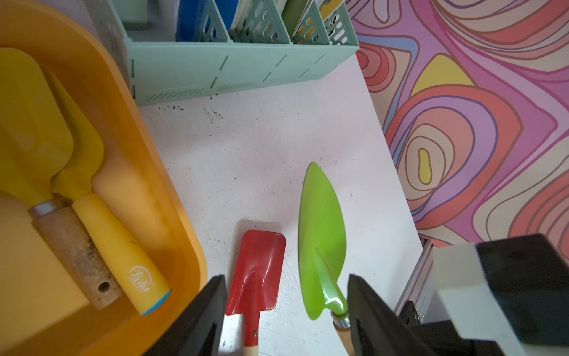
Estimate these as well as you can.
Query: How far does the camera sit from pixel [271, 37]?
Result: Roughly 250 mm from the viewpoint.
Query: Is it the case that pixel [463, 124] is closer to the camera than pixel [371, 343]? Write 1 for yes and 0 for no.
Result: 0
Query: What is the direct line distance between pixel [463, 124] and pixel [484, 54]?
Result: I get 129 mm.
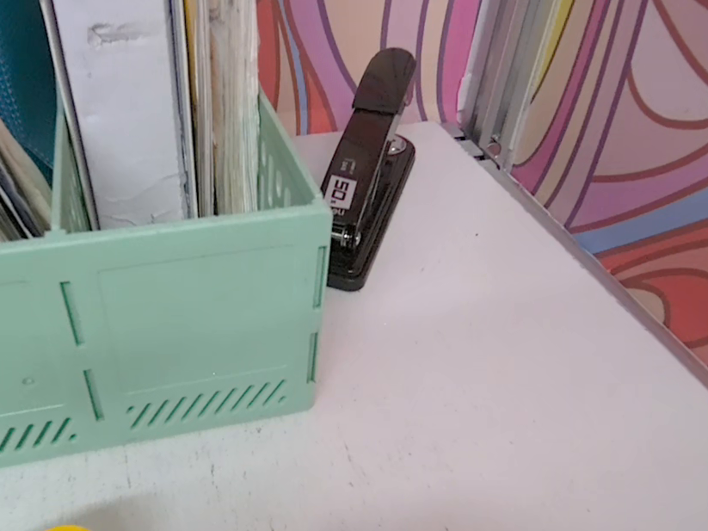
Query: How far does the camera sit from pixel [643, 199]?
Result: Roughly 363 mm from the viewpoint.
Query: Is it the case that pixel [673, 182] is closer to the camera than pixel [336, 108]? Write 1 for yes and 0 for no.
Result: 1
Query: What is the direct line distance between pixel [673, 182] and pixel [643, 199]?
Result: I get 20 mm.
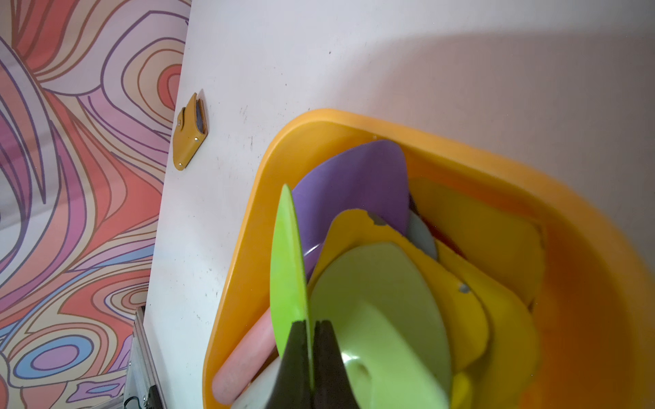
Query: How far does the camera sit from pixel [576, 81]?
Result: Roughly 105 mm from the viewpoint.
Query: Is it the case that pixel [328, 36] is closer to the camera than pixel [295, 32]? Write 1 for yes and 0 for no.
Result: 1
Query: What is the direct line distance between pixel [74, 209] and pixel [576, 81]?
Result: I get 721 mm.
